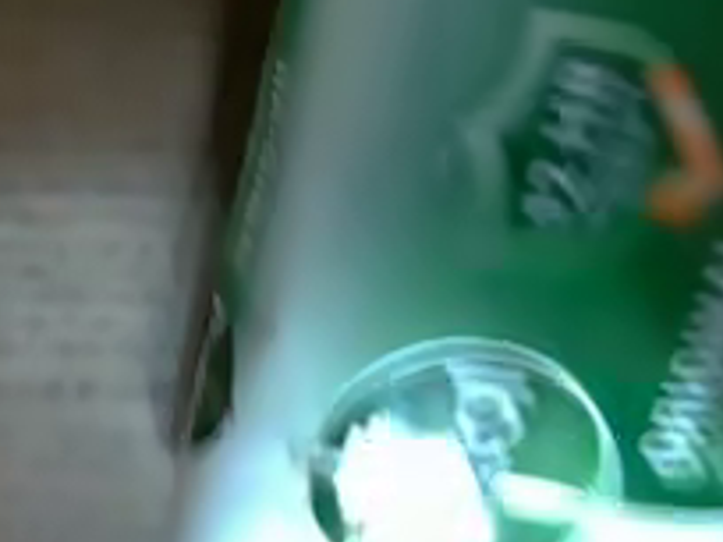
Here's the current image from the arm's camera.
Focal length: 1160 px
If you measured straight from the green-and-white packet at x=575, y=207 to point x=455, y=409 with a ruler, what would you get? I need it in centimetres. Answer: 2.1
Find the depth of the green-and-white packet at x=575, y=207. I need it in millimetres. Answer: 97
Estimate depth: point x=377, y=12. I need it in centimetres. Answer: 9.0
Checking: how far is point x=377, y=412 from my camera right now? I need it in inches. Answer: 4.1
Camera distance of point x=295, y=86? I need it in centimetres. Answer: 9.5
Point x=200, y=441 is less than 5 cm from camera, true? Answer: no
